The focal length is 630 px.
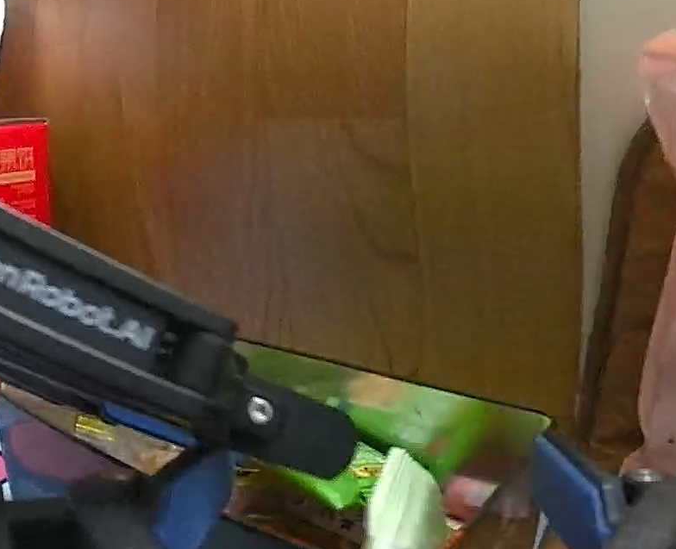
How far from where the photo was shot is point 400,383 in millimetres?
266

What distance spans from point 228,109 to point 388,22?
0.115 m

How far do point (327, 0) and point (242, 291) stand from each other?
18.8cm

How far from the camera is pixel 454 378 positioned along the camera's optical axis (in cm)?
36.4

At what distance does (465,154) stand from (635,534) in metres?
0.266

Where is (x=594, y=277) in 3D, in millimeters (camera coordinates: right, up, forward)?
(134, -1, 317)

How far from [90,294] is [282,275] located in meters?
0.291

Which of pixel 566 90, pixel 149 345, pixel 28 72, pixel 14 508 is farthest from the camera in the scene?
pixel 28 72

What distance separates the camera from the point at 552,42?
277mm

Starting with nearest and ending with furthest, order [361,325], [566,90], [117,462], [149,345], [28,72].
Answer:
[149,345] → [117,462] → [566,90] → [361,325] → [28,72]

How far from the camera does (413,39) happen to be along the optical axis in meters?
0.311

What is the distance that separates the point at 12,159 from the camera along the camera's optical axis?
392 millimetres

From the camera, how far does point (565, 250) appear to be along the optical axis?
314 millimetres

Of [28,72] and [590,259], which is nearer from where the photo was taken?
[590,259]

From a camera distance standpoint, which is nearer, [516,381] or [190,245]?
[516,381]

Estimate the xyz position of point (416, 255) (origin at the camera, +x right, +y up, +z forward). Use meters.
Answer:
(0.043, 0.011, 0.349)

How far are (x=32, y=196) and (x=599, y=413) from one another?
1.277 ft

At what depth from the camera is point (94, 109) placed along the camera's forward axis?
43.4 cm

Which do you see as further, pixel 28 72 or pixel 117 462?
pixel 28 72

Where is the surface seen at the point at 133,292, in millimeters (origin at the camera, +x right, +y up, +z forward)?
(-34, -3, 102)

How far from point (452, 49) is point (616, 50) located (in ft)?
0.272

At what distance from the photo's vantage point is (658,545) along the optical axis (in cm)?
6.7

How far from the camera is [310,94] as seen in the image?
13.67 inches
